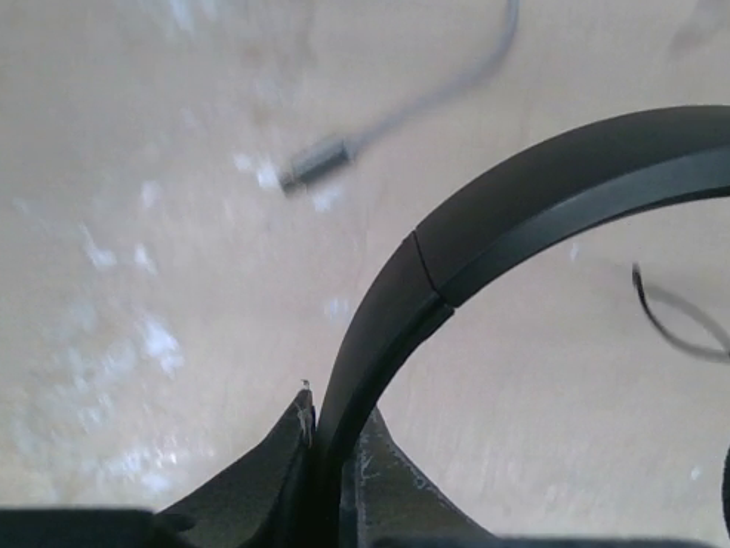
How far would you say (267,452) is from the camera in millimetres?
106

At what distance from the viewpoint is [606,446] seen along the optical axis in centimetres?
39.9

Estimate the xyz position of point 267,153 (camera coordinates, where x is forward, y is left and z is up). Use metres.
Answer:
(0.389, 0.059, 0.073)

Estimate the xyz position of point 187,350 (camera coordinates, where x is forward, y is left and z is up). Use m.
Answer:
(0.389, 0.108, -0.047)

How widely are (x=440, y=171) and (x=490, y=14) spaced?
0.10 meters

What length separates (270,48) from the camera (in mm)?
388

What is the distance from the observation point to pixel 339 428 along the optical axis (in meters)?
0.10

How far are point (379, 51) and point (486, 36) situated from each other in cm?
6.6

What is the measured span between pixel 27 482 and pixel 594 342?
36.2 centimetres

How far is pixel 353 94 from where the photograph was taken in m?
0.39

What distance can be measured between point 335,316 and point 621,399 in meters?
0.19

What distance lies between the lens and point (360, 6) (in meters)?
0.39

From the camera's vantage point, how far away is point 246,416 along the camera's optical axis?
1.283ft

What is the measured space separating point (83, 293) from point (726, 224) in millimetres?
403

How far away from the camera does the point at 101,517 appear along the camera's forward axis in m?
0.04

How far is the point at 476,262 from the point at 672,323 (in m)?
0.37

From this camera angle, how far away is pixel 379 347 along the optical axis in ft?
0.30

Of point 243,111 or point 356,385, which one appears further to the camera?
point 243,111

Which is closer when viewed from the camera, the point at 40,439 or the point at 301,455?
the point at 301,455

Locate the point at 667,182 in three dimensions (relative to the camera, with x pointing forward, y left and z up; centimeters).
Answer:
(8.0, -3.8, 1.1)
